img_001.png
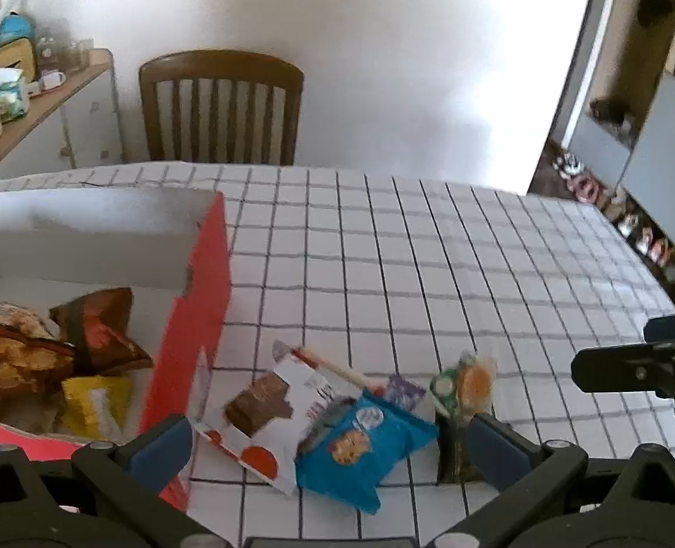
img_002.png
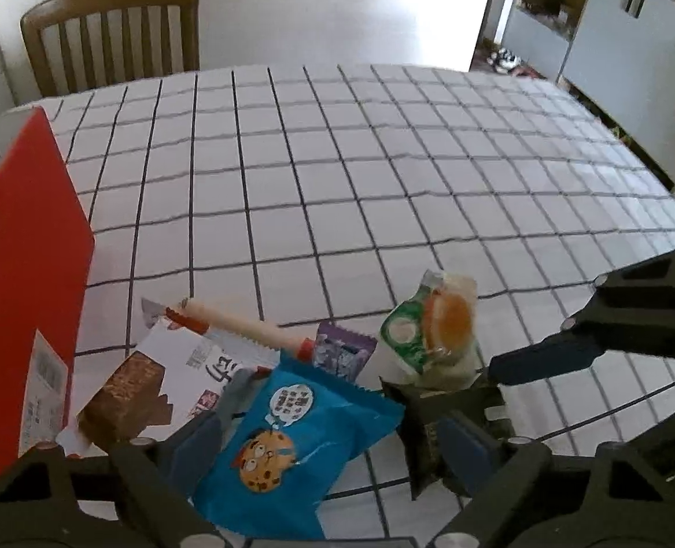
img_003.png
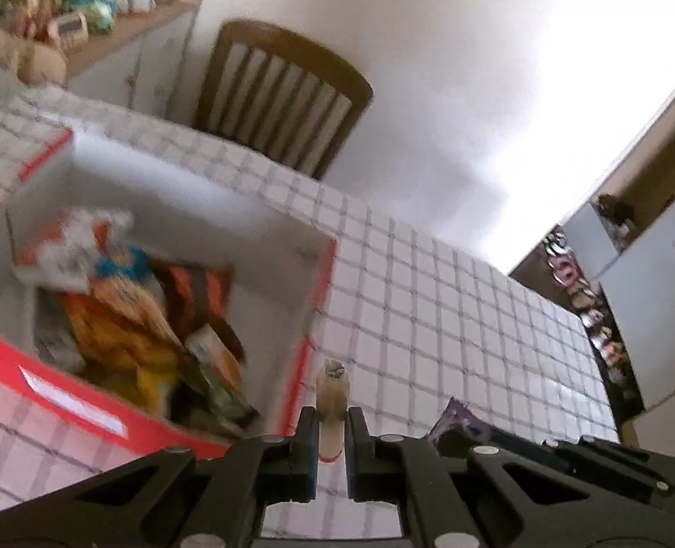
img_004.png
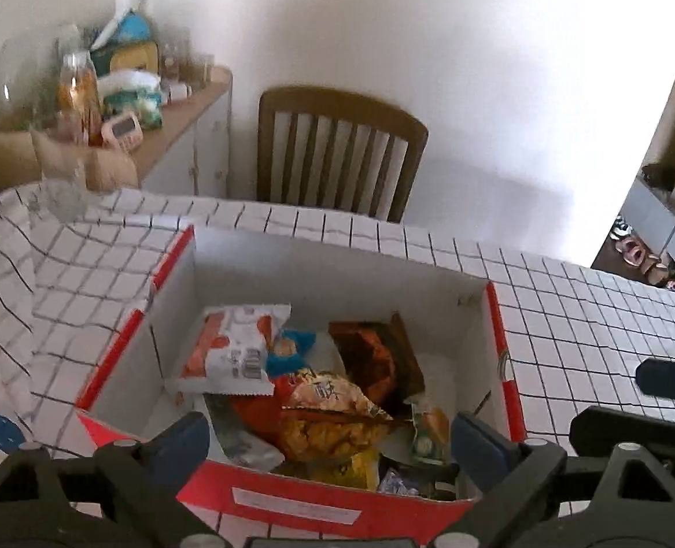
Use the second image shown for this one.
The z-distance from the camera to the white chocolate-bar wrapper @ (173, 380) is 7 inches.
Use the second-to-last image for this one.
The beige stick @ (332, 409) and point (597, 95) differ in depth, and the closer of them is the beige stick @ (332, 409).
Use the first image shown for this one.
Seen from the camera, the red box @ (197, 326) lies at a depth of 11 inches.
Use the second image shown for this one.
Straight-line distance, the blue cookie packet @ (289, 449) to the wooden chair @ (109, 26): 40 inches.
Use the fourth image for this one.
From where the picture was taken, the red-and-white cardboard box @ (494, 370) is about 12 inches away.
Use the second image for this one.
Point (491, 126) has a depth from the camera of 15 inches.
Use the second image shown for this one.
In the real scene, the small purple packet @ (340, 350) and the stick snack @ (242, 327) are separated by 2 inches, point to point.
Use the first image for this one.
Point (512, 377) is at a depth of 14 inches.
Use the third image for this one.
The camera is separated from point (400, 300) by 21 inches.
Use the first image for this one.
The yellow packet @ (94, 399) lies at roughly 10 inches from the camera.
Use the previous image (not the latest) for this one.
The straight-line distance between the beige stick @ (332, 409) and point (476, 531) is 3 inches.
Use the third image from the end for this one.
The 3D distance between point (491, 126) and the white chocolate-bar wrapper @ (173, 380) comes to 14 inches.
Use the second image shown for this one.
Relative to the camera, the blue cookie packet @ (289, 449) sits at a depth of 6 inches.
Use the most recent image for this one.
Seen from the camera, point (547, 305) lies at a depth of 21 inches.
